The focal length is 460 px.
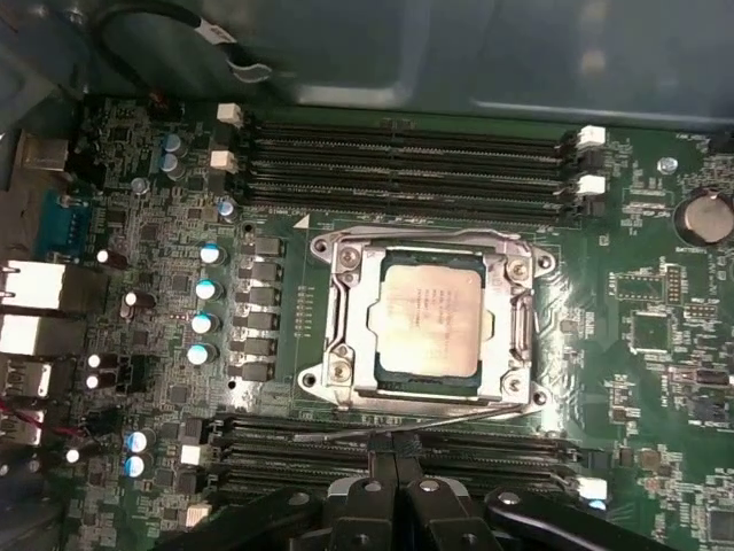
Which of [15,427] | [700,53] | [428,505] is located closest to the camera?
[428,505]

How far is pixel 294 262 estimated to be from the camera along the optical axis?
0.20 meters

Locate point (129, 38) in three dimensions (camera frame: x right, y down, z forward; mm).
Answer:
(-88, -89, 165)

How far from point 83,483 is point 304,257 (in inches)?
5.19

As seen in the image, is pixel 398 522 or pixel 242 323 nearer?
pixel 398 522

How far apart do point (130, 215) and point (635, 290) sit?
0.22 metres

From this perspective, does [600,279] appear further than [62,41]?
Yes

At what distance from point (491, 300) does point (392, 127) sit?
0.285ft

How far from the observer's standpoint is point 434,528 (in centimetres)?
9.2

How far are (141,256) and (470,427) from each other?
159 millimetres

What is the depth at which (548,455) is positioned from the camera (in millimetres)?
180

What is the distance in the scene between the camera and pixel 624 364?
18.9 centimetres

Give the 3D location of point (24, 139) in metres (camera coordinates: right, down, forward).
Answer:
(-0.134, -0.056, 0.176)

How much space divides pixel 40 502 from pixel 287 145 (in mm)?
179

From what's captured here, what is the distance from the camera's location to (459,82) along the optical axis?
18.2 centimetres

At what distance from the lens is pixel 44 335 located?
17.0cm

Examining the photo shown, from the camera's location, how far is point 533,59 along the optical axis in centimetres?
16.4

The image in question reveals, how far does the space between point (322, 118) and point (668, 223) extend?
0.16 metres

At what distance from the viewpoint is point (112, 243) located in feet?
0.65

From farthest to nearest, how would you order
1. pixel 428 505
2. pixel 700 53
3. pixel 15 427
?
pixel 15 427 > pixel 700 53 > pixel 428 505

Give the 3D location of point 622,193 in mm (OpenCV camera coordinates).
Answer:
(112, -39, 198)

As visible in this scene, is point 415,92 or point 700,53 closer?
point 700,53

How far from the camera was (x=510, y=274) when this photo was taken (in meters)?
0.19
